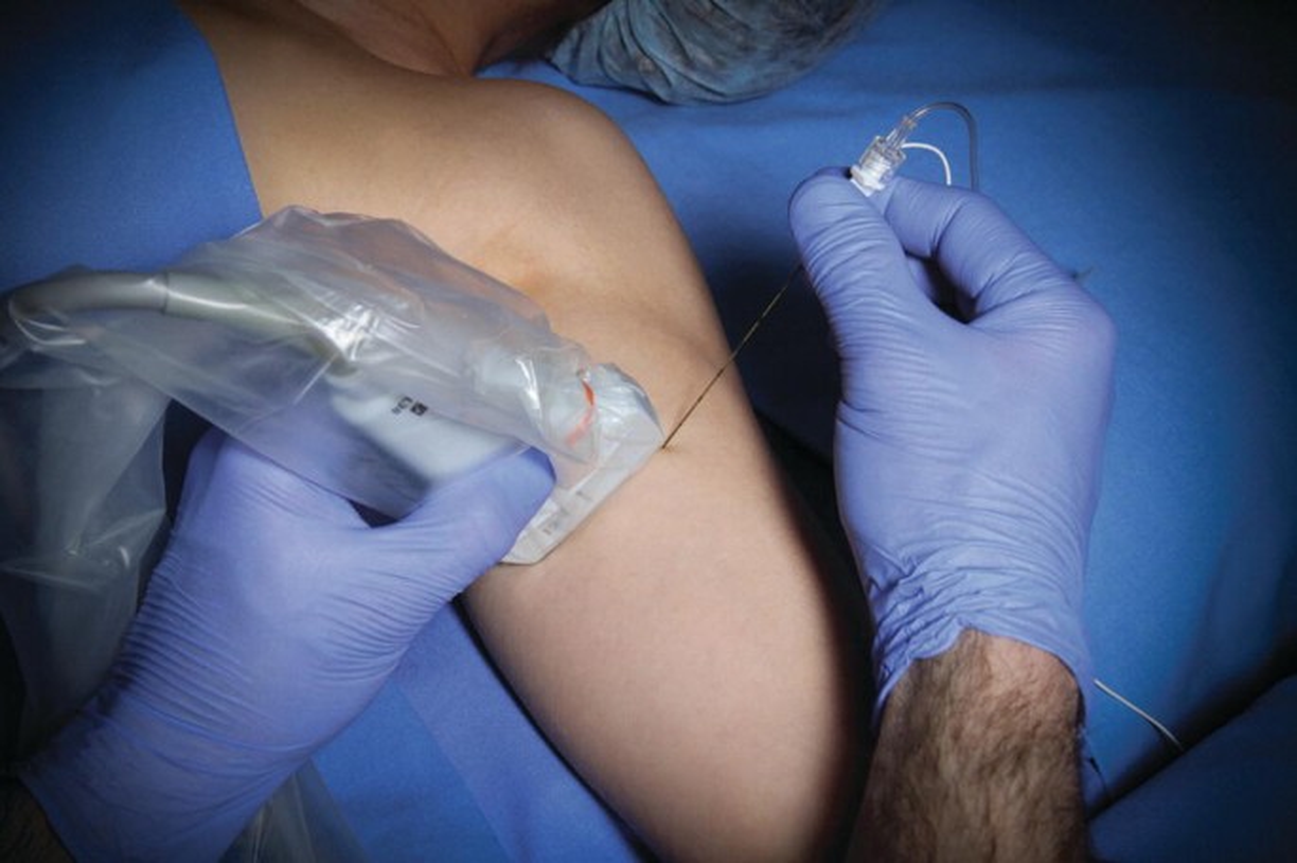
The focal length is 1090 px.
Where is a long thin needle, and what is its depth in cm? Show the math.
Location: (733, 352)
Edges: (663, 447), (799, 265)
Size in the image = √((799 − 663)² + (447 − 265)²) = 227 px
Actual size ≈ 7.3 cm
Depth = focal length × actual size ÷ size in the image = 1090 × 7.3 ÷ 227 = 35.1 cm
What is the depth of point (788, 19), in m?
0.43
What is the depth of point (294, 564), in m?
0.26
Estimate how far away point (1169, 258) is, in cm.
38.4
